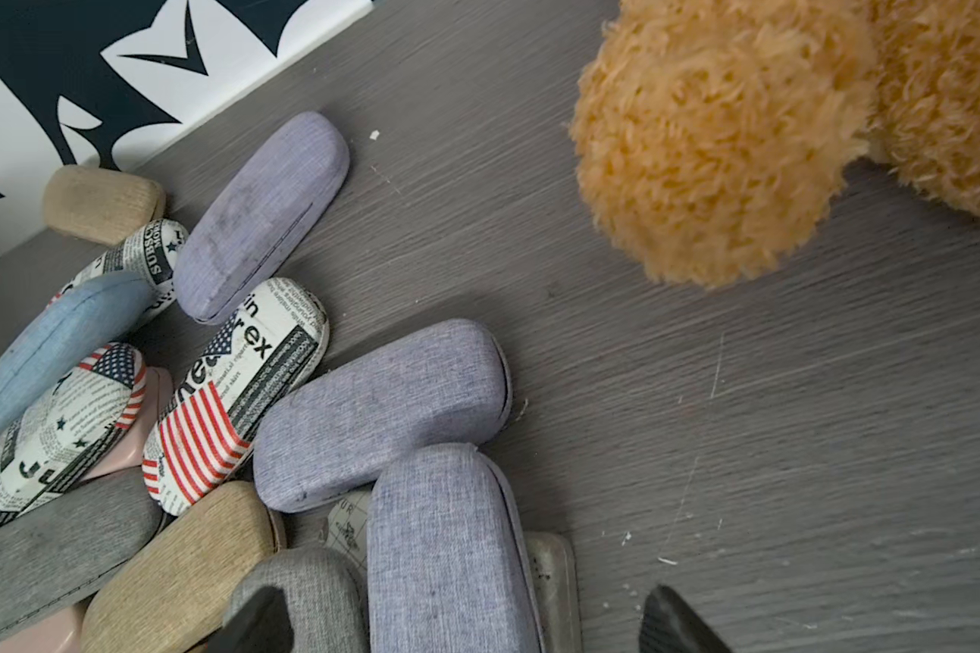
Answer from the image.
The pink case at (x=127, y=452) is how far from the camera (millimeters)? 325 millimeters
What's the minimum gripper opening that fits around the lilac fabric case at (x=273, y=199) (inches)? 2.3 inches
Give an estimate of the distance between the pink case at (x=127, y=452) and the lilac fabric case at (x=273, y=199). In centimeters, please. 17.7 centimeters
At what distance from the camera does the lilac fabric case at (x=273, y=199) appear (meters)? 0.332 meters
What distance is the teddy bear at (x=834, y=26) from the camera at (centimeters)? 10.4 centimeters
